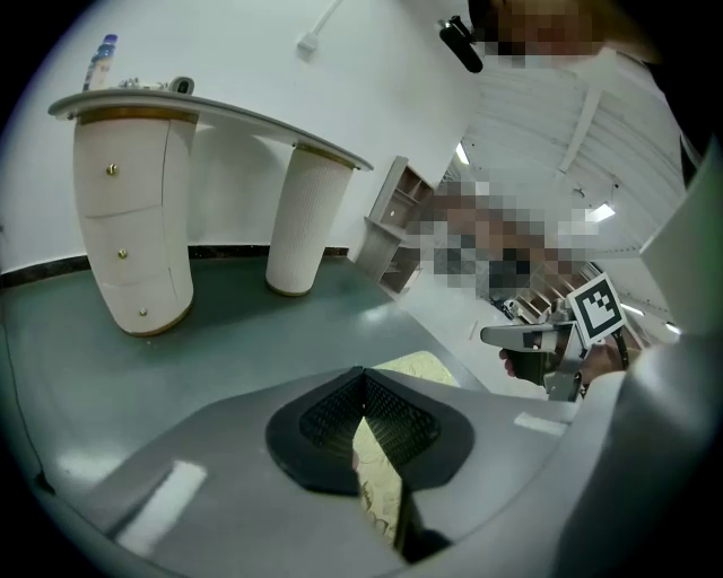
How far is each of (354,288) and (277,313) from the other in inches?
23.67

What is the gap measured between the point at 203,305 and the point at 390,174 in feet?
5.23

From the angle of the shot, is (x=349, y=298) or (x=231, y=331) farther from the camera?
(x=349, y=298)

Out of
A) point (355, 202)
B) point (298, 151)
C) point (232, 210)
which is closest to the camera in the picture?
point (298, 151)

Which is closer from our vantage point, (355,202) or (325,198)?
(325,198)

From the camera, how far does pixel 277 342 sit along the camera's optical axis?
2.119ft

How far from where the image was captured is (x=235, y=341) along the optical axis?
0.56 metres

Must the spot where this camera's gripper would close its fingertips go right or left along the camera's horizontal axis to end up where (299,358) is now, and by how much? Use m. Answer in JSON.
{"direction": "left", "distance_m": 0.257}

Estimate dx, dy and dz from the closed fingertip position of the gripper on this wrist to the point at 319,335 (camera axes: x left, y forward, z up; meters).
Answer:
(0.208, 0.659, -0.179)

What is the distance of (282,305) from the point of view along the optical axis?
0.83 metres

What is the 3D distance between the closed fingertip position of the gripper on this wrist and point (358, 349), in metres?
0.73

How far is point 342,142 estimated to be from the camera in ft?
3.06

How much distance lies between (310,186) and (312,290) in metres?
0.60

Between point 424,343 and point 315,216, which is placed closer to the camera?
point 315,216

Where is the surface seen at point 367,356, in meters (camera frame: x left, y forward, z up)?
(-0.027, 0.782, -0.335)

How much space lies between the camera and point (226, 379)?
0.44 m

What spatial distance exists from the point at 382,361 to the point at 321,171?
2.886 ft

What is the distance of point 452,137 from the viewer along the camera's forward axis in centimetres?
147.7

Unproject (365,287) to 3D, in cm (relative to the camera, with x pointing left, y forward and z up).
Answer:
(-2.7, 131.7, -0.7)

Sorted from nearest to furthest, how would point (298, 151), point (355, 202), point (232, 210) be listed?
1. point (298, 151)
2. point (232, 210)
3. point (355, 202)

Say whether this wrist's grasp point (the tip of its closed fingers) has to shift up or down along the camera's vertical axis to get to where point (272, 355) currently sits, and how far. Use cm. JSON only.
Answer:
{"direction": "down", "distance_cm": 21.4}

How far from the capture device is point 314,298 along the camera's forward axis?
0.97 meters

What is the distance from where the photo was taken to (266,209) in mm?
913

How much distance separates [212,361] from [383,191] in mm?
1610

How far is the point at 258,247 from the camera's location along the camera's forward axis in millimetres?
1028

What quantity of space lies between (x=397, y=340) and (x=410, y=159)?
160.0cm

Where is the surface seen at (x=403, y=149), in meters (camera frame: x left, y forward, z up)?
(-0.370, 1.251, 1.213)
